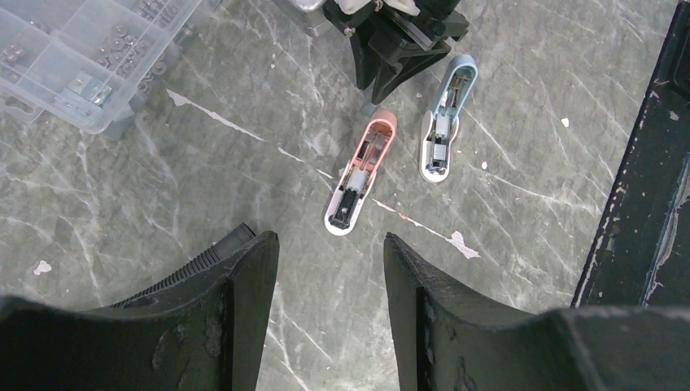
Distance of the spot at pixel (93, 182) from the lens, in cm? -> It's 29.8cm away.
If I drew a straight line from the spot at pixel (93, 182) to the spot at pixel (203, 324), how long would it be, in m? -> I'd say 0.296m.
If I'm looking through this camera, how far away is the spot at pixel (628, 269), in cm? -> Roughly 34.8cm from the viewpoint.
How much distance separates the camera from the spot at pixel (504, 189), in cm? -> Its depth is about 34.6cm.
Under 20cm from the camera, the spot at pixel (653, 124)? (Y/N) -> N
